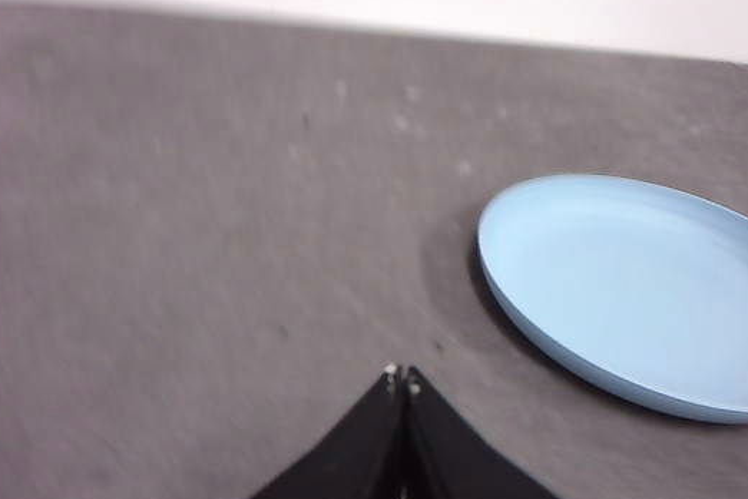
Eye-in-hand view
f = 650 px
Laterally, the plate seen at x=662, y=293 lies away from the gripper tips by 0.146 m right.
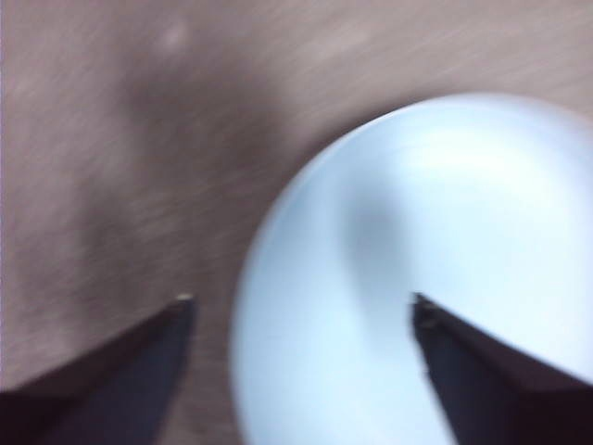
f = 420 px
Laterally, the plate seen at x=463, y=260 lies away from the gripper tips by 0.080 m right.
